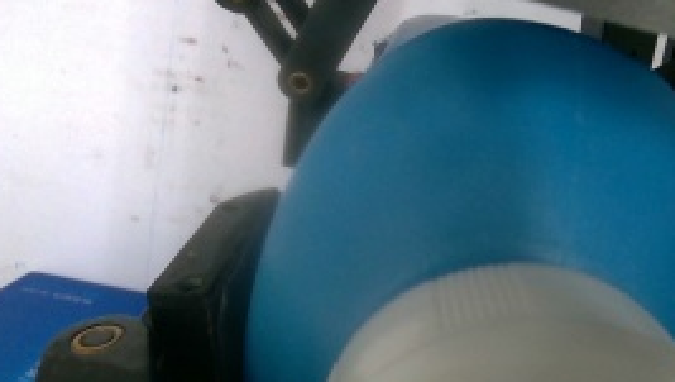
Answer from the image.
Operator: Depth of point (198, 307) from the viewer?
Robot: About 8 cm.
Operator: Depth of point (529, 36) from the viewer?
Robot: About 7 cm.
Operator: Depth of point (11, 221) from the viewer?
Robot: About 40 cm.
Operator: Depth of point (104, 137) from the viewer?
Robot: About 37 cm.
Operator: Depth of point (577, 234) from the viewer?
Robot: About 6 cm.
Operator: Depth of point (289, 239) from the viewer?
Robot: About 7 cm.
